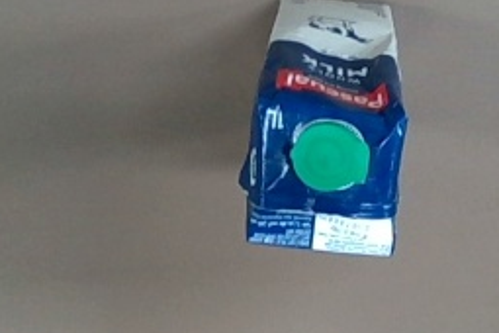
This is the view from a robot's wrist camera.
the green cap at (329, 149) real width	35 mm
viewer distance to the green cap at (329, 149)	343 mm
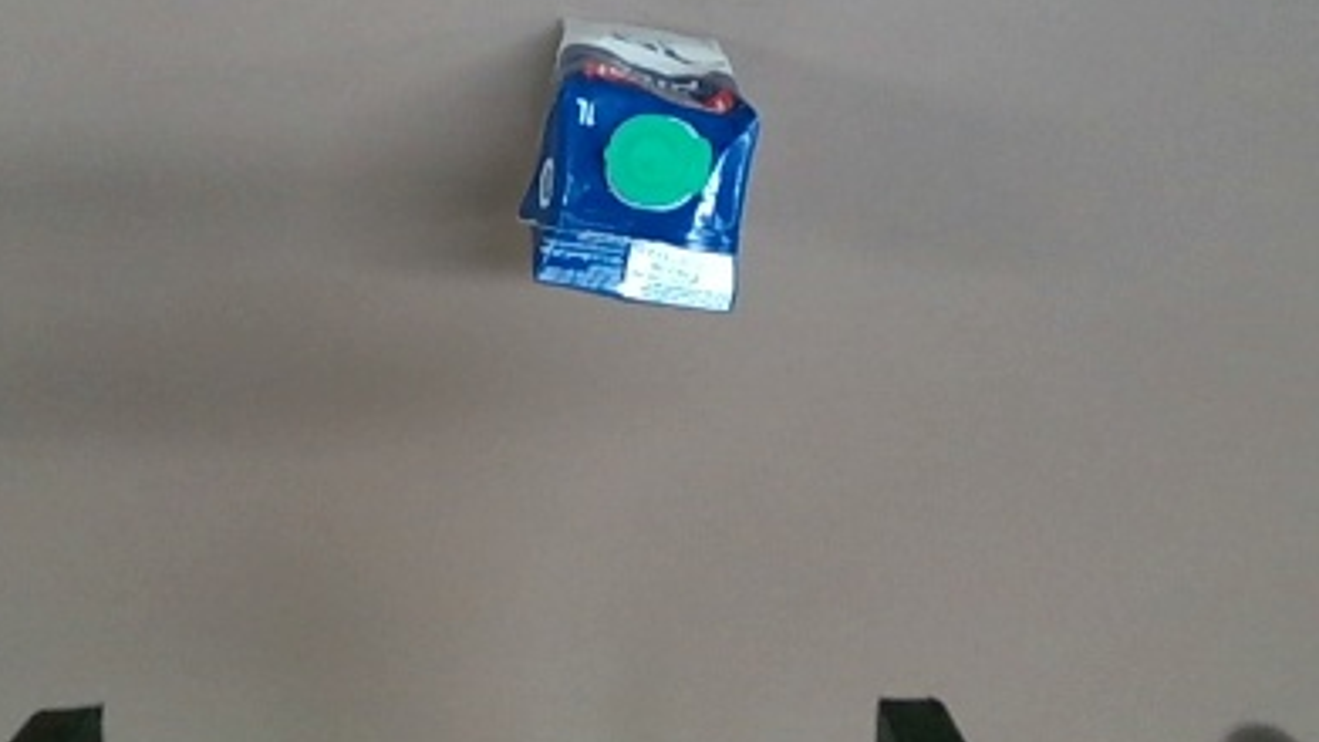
viewer distance to the green cap at (656, 156)	441 mm
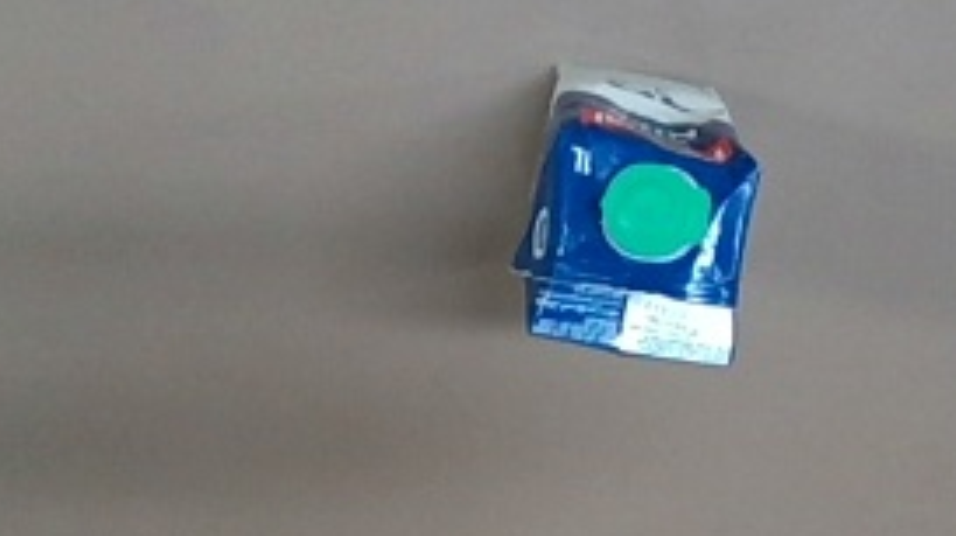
viewer distance to the green cap at (656, 215)	447 mm
